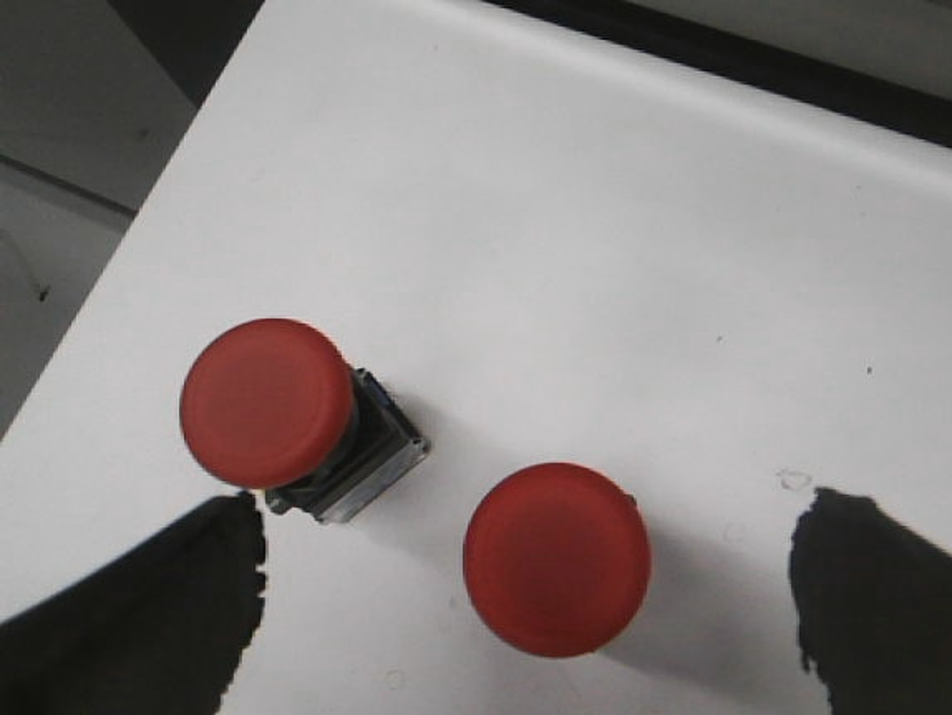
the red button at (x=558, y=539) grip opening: 4 cm
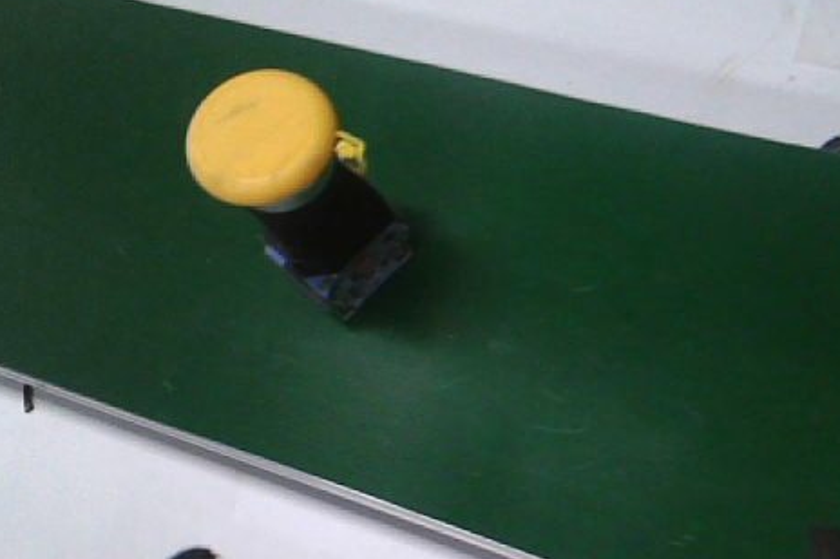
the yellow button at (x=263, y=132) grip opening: 4 cm
